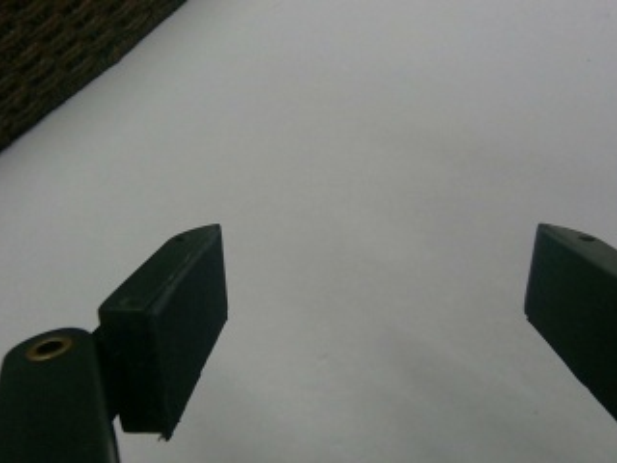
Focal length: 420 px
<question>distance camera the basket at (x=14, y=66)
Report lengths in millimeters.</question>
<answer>About 297 millimeters.</answer>
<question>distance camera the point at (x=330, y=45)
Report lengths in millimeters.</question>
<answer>About 275 millimeters.</answer>
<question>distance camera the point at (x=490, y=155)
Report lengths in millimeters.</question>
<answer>About 196 millimeters.</answer>
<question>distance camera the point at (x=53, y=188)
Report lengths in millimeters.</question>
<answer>About 277 millimeters.</answer>
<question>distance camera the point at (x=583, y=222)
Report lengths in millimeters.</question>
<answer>About 167 millimeters.</answer>
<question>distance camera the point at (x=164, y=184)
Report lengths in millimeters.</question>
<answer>About 250 millimeters.</answer>
